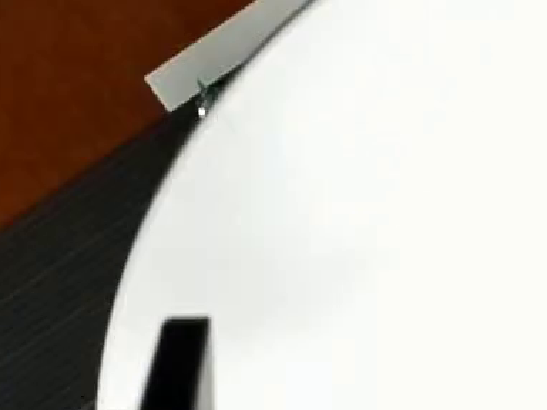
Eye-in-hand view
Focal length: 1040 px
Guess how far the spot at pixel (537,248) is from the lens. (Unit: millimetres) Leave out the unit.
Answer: 513
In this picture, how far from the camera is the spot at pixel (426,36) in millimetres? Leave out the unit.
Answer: 478
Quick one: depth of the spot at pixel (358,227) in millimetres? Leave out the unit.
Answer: 501
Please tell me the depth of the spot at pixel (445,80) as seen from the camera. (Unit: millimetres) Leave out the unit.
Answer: 485
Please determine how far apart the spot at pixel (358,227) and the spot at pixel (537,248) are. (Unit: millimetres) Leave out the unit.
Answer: 91
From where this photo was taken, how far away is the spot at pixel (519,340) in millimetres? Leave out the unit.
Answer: 526
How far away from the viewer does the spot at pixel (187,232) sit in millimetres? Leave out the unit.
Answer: 494
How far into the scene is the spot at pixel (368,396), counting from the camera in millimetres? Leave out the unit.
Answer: 527
